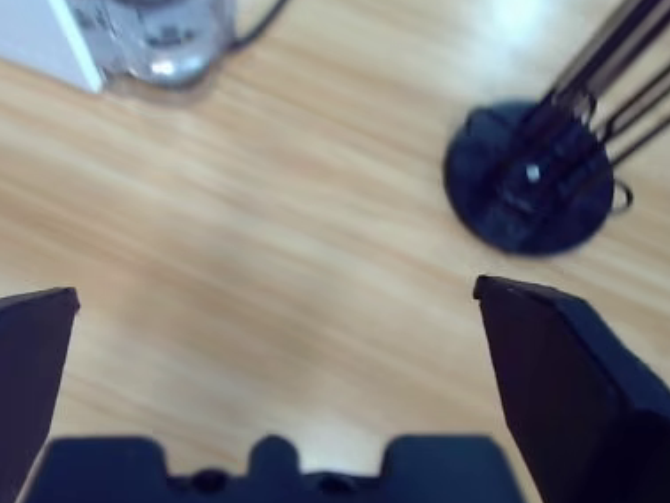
> Compute the depth of the spot at pixel [316, 450] in camera coordinates. Use inches. Round it.
Roughly 12 inches.
> So is the spot at pixel [667, 179] further from the camera than 40 inches, would you say?
No.
> how far away is the spot at pixel [341, 323] from the camera in this shot
Use inches. Round it.
Roughly 13 inches.
> Let me know the depth of the spot at pixel [259, 386]. Use inches. Round it.
Roughly 12 inches.
> Let me check the distance from the spot at pixel [667, 179] to the spot at pixel [341, 323]. Use inches. Round it.
Roughly 10 inches.
